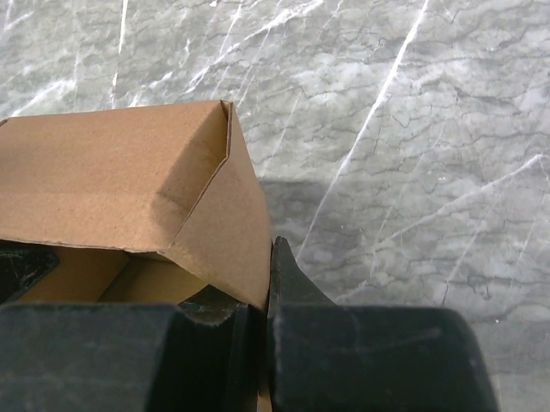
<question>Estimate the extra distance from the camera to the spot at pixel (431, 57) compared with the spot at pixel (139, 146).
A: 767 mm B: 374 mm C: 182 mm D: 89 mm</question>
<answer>D</answer>
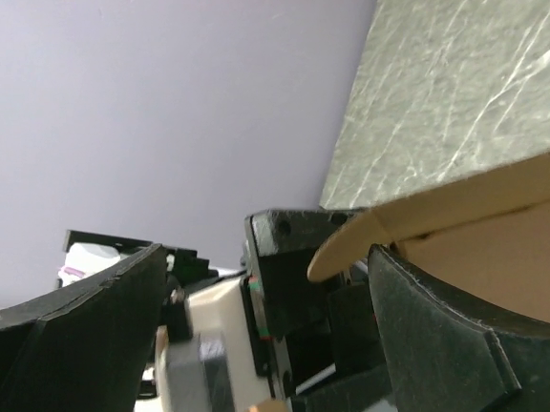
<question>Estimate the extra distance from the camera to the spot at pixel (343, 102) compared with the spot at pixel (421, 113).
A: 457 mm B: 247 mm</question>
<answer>B</answer>
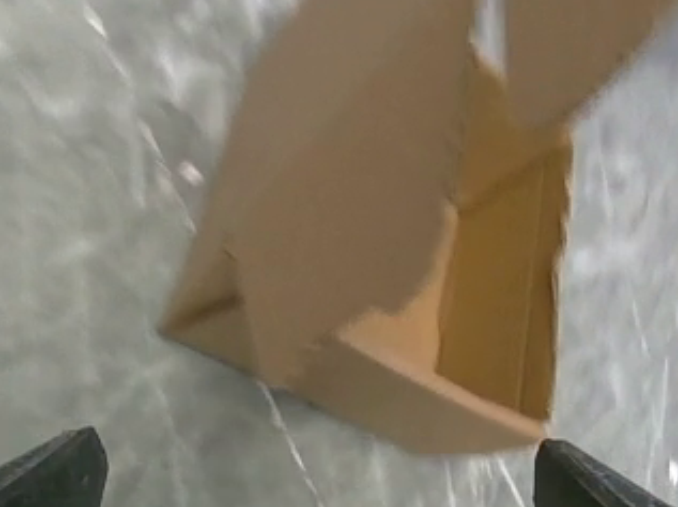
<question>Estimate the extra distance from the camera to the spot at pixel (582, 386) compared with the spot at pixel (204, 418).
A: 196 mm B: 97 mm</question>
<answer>B</answer>
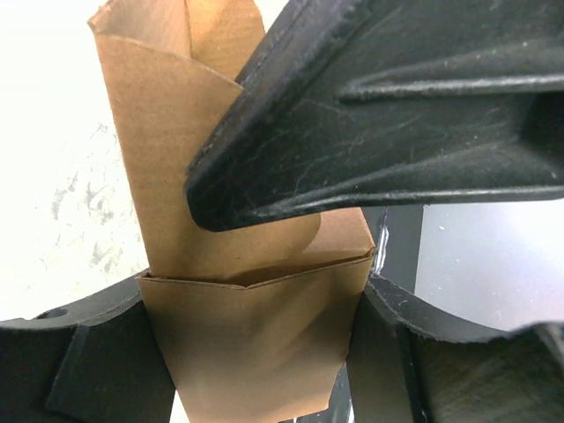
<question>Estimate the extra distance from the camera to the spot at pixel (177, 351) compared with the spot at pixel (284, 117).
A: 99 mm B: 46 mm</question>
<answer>B</answer>
